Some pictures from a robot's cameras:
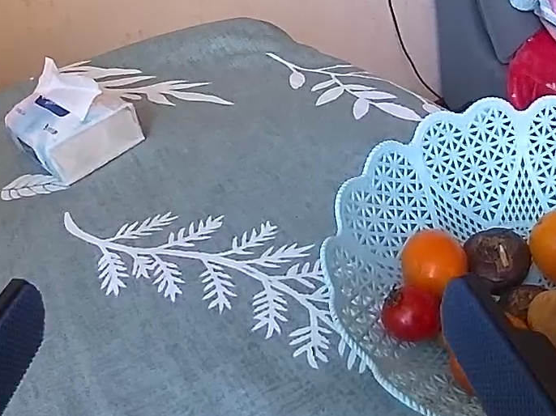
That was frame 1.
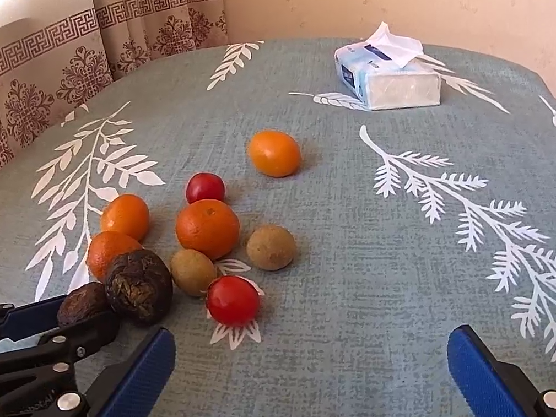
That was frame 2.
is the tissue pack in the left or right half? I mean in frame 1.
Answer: Left.
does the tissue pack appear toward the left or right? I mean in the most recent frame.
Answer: Right.
